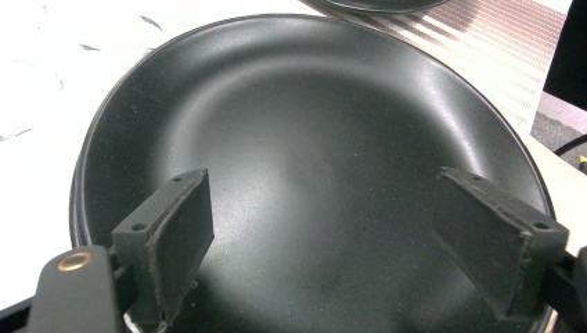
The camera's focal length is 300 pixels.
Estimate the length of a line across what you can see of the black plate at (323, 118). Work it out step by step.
True size ~ 21.0 cm
Edge pixels: (76, 173), (537, 173)
Size in the image = 537 - 76 = 461 px
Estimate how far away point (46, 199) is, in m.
0.142
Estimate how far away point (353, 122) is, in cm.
17.7
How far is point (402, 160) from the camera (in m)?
0.168
